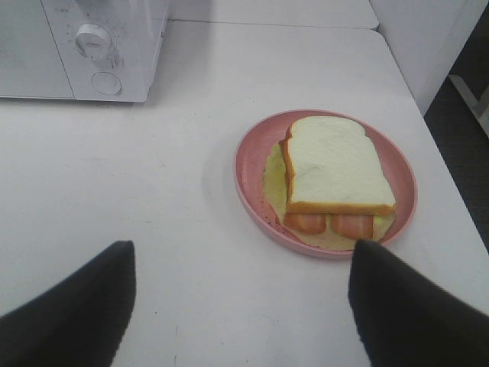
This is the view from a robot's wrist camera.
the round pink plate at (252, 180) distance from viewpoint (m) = 0.45
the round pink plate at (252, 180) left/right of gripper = right
